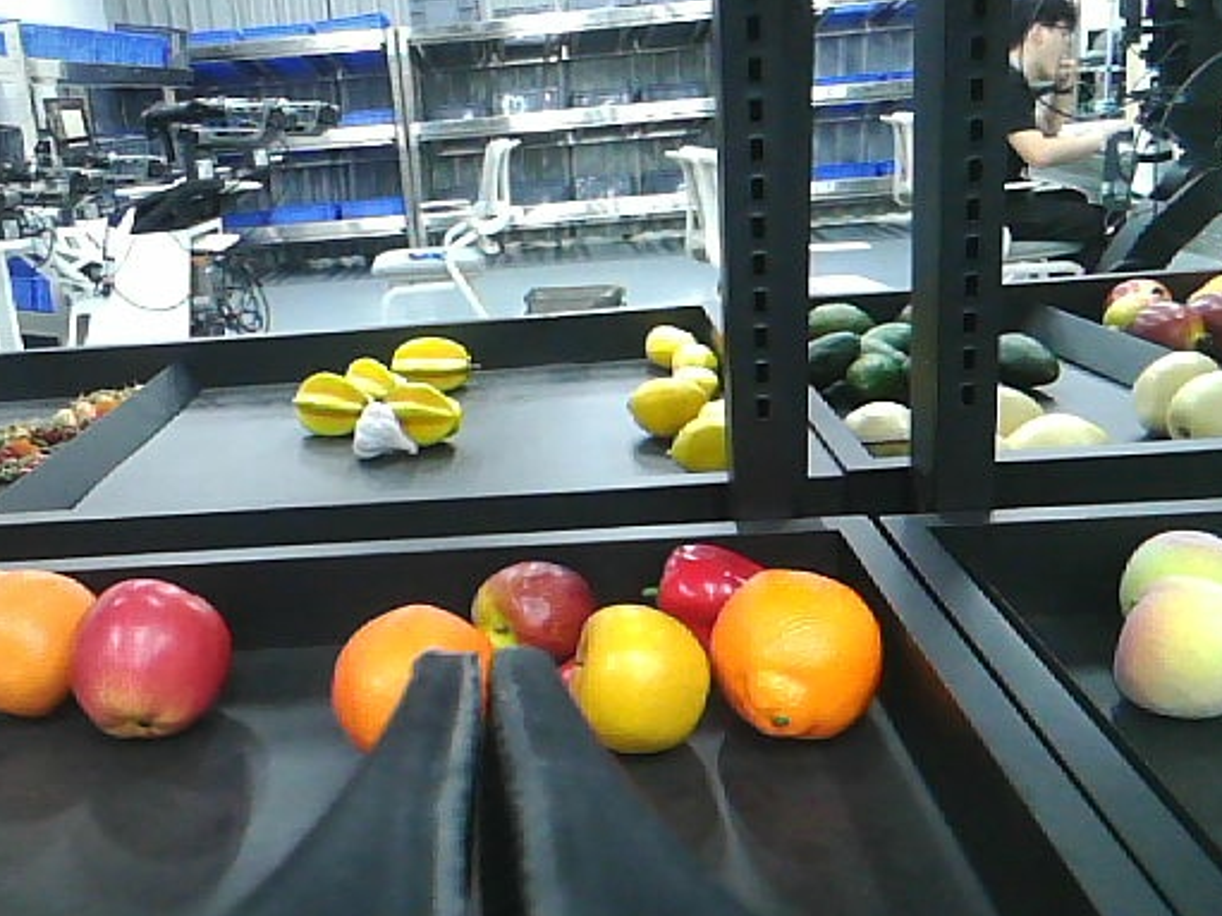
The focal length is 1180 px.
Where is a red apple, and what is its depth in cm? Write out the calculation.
Position in the image: (154, 644)
Edges: (72, 658), (230, 658)
Size in pixels = 230 - 72 = 158 px
Real size ≈ 9.4 cm
Distance from the camera = focal length × real size / size in pixels = 1180 × 9.4 / 158 = 70.2 cm
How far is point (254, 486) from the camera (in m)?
1.214
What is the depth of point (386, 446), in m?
1.261
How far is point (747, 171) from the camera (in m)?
0.768
